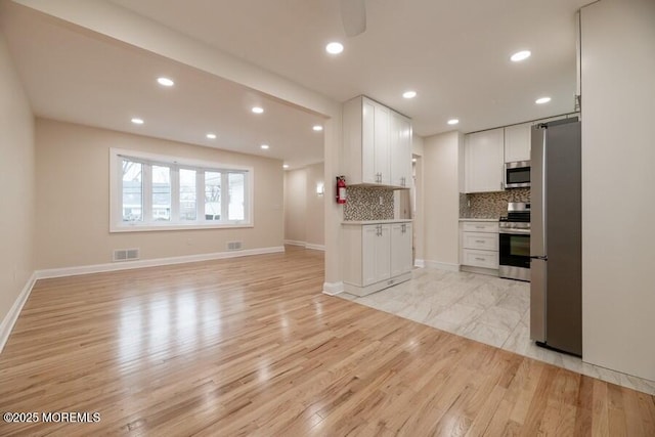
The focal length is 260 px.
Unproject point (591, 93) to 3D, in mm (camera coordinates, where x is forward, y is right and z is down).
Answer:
(2018, 2015, -954)

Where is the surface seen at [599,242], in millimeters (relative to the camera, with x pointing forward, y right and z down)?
(1967, 2025, 175)

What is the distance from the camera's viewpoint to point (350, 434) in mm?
1363

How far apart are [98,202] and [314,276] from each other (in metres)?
4.42

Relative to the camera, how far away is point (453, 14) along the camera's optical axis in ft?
7.11

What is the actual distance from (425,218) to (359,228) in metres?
2.63

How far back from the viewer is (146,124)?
16.0ft

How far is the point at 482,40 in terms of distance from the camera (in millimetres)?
2490

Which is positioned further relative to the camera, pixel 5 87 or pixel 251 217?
pixel 251 217

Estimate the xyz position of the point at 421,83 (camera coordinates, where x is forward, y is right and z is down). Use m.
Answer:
(3.34, 1.19, -1.71)

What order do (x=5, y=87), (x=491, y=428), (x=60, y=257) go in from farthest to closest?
(x=60, y=257)
(x=5, y=87)
(x=491, y=428)

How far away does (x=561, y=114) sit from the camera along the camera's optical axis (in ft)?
14.3

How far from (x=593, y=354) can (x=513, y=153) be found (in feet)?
12.4

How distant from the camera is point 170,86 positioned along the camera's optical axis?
3391 mm

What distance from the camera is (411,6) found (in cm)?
208

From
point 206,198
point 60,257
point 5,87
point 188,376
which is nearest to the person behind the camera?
point 188,376

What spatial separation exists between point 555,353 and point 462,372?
959mm

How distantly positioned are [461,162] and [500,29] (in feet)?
10.4

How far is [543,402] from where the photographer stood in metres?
1.62

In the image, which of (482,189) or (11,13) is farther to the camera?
(482,189)

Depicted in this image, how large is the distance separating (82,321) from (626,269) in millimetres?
4852

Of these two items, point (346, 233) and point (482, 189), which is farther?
point (482, 189)

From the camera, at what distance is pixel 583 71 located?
205 centimetres
